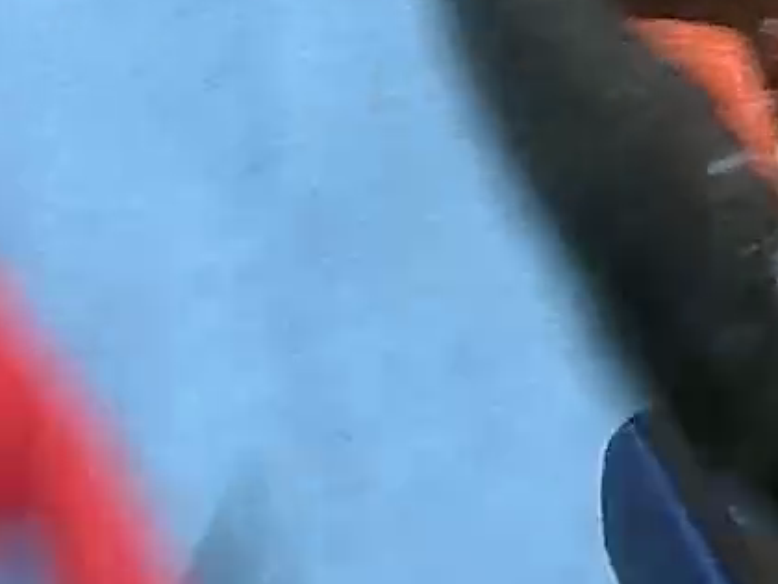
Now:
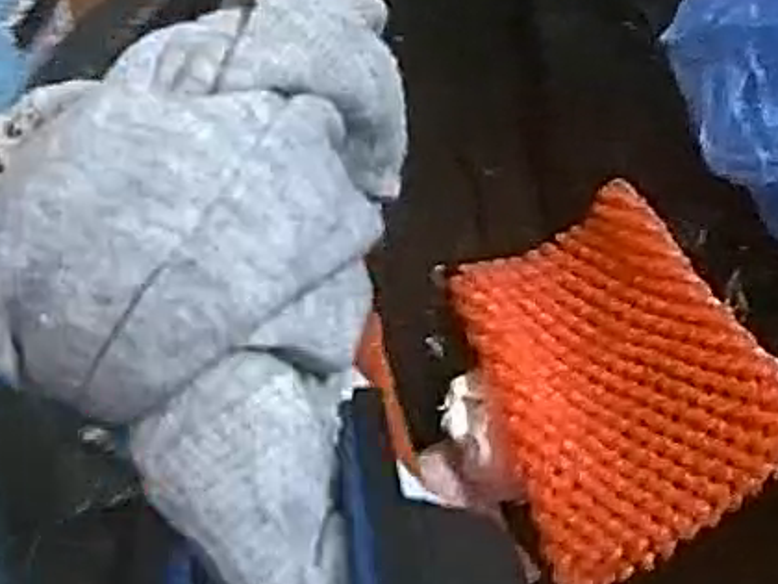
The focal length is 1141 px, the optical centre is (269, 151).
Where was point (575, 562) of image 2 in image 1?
out of view
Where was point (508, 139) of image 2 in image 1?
out of view
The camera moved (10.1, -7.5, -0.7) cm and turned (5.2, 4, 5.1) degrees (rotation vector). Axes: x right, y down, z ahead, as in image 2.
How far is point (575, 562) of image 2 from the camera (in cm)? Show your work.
Match in image 1: out of view, so can't triangulate
Estimated depth ≈ 35.3 cm
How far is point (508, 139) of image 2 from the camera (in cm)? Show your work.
Match in image 1: out of view, so can't triangulate
Estimated depth ≈ 43.9 cm
